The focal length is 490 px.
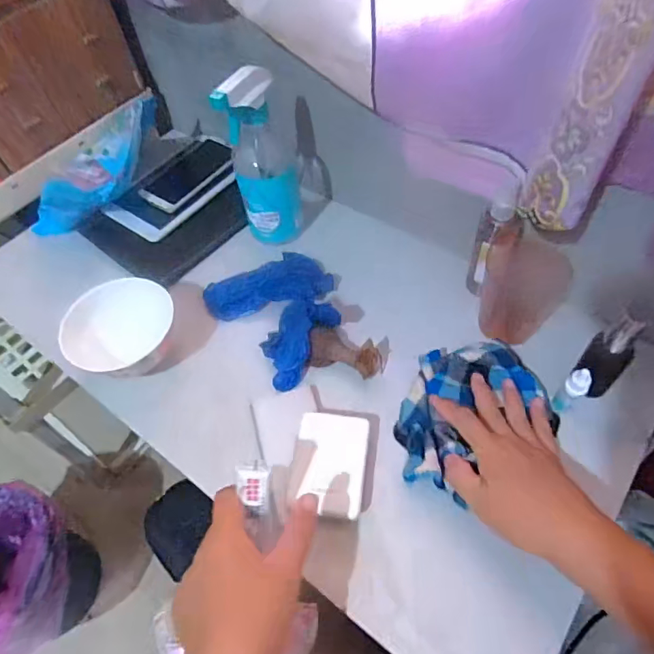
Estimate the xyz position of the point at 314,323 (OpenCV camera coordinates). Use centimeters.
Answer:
(-1.4, -0.3, 52.9)

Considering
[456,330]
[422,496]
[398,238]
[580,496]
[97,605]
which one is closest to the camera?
[580,496]

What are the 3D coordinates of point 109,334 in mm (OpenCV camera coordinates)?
(-232, 8, 525)

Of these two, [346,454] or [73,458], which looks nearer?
[346,454]

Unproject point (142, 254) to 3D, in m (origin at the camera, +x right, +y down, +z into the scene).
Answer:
(-0.248, -0.097, 0.660)

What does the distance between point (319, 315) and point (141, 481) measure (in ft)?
2.875

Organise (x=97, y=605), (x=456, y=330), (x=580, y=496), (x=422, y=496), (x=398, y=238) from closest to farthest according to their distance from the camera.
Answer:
(x=580, y=496) < (x=422, y=496) < (x=456, y=330) < (x=398, y=238) < (x=97, y=605)

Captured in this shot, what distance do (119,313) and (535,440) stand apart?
437 mm

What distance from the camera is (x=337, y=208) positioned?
0.685 metres

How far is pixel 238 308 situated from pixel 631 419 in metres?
0.431

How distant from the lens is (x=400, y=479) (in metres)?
0.462

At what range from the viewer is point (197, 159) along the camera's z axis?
74.5cm

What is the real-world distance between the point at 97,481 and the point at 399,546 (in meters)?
0.993

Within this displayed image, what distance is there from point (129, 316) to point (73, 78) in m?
0.393

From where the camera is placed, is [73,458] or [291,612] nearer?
[291,612]

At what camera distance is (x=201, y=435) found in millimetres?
505

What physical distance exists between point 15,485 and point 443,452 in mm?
864

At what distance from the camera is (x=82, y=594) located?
0.985m

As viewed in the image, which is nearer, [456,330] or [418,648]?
[418,648]

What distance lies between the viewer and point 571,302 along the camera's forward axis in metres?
0.538

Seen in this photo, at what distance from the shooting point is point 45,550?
2.773ft

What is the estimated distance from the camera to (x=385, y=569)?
16.60 inches

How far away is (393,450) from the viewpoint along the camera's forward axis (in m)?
0.480
